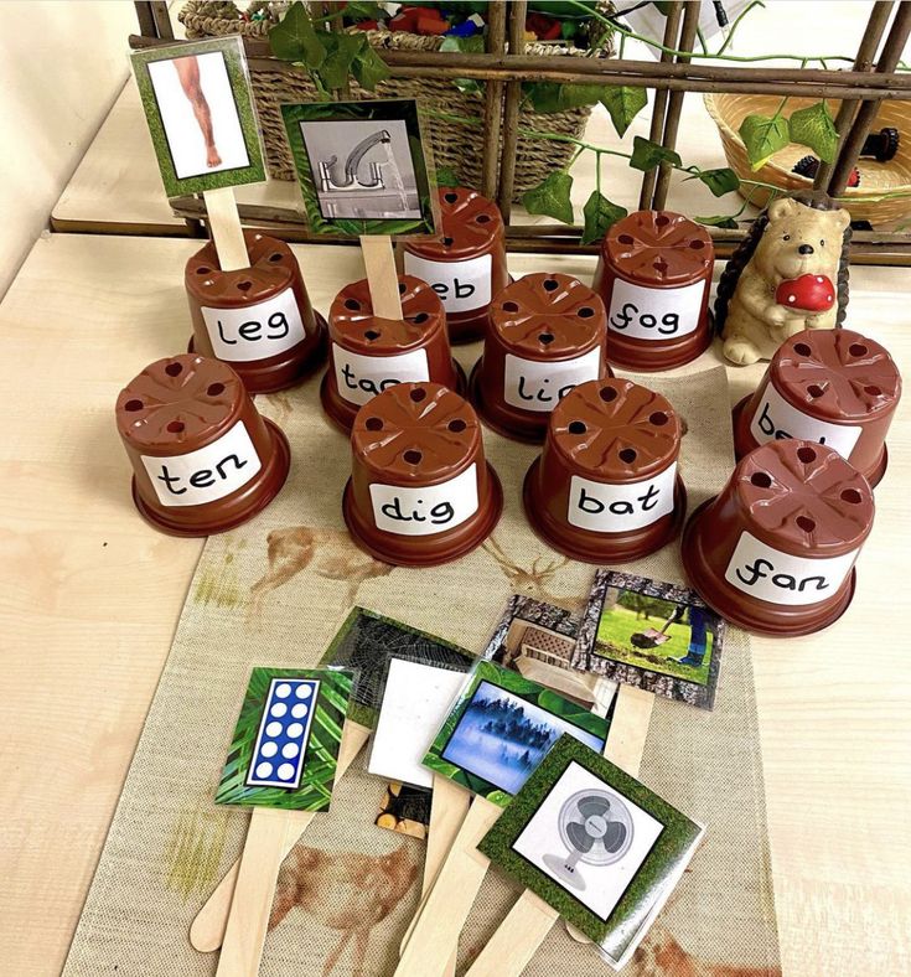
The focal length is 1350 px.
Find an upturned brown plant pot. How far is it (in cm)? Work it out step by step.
Location: (780, 539)
Edge pixels: (728, 619), (837, 453)
Span in pixels = sqrt((837 - 728)^2 + (619 - 453)^2) = 199 px
True span ≈ 9.0 cm
Distance from the camera = focal length * true span / span in pixels = 1350 * 9.0 / 199 = 61.1 cm
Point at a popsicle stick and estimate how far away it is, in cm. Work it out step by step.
Location: (294, 830)
Edge pixels: (192, 946), (366, 728)
Span in pixels = sqrt((366 - 192)^2 + (946 - 728)^2) = 279 px
True span ≈ 11.6 cm
Distance from the camera = focal length * true span / span in pixels = 1350 * 11.6 / 279 = 56.1 cm
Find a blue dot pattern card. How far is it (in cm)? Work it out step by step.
Location: (286, 739)
Edge pixels: (255, 805), (321, 668)
Span in pixels = sqrt((321 - 255)^2 + (805 - 668)^2) = 152 px
True span ≈ 6.8 cm
Distance from the camera = focal length * true span / span in pixels = 1350 * 6.8 / 152 = 60.4 cm
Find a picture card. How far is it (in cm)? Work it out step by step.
Location: (593, 844)
Edge pixels: (528, 778), (652, 916)
Span in pixels = sqrt((652 - 528)^2 + (916 - 778)^2) = 186 px
True span ≈ 7.8 cm
Distance from the camera = focal length * true span / span in pixels = 1350 * 7.8 / 186 = 56.6 cm
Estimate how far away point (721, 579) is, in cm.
63.1
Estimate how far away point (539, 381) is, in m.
0.678
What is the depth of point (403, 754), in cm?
59.5
